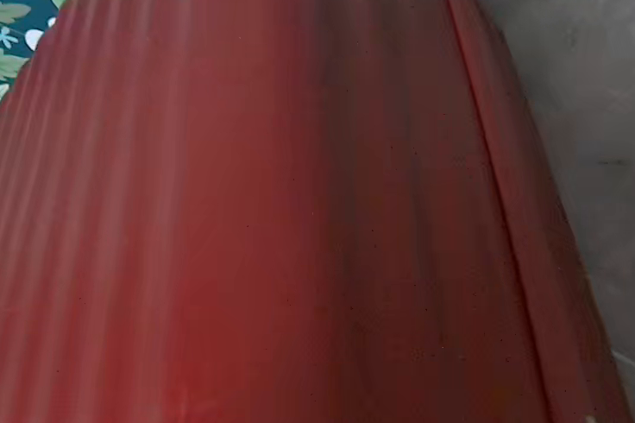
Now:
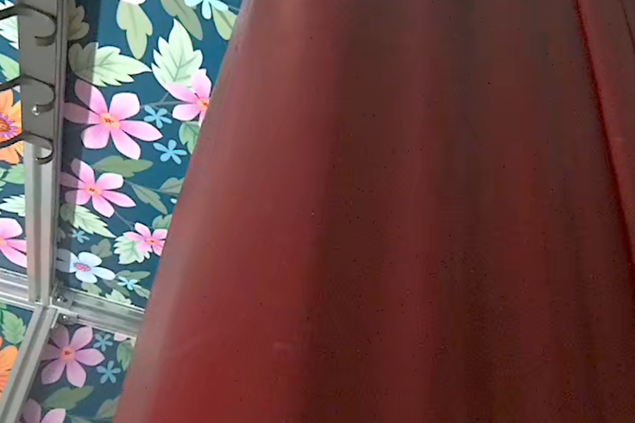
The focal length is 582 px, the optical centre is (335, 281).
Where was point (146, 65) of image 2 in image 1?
out of view
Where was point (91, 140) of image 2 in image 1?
out of view
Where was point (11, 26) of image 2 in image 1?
out of view
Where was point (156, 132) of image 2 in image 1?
out of view
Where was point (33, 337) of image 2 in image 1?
out of view
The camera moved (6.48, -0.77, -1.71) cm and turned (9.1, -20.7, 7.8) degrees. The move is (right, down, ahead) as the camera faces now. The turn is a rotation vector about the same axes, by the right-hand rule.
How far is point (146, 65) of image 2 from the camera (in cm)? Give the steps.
In image 1: out of view, so can't triangulate
Estimated depth: about 55.0 cm
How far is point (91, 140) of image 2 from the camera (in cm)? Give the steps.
In image 1: out of view, so can't triangulate
Estimated depth: about 64.2 cm
